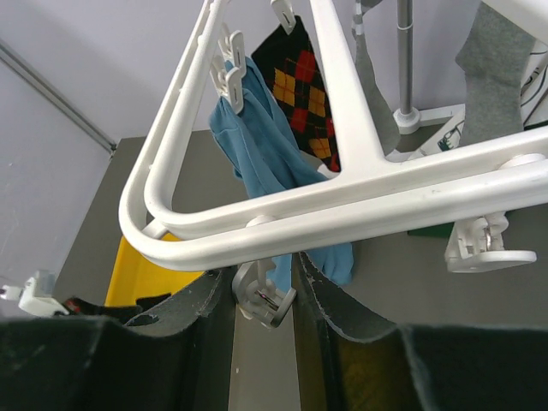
The estimated distance from point (474, 196) to the small dangling clip at (268, 300) is 3 inches.
In this photo, of point (56, 276) and the grey sock at (497, 68), the more distant one is point (56, 276).
The distance from the camera to the small dangling clip at (268, 300) comes out to 5 inches.
In camera coordinates, point (115, 33) has a depth of 28 inches.
The range from the camera to point (187, 250) is 4 inches.
Point (402, 67) sits 24 inches from the camera.
Measured from the camera, the closer of point (546, 110) and point (474, 196) is point (474, 196).
The camera depth at point (50, 98) is 35 inches.
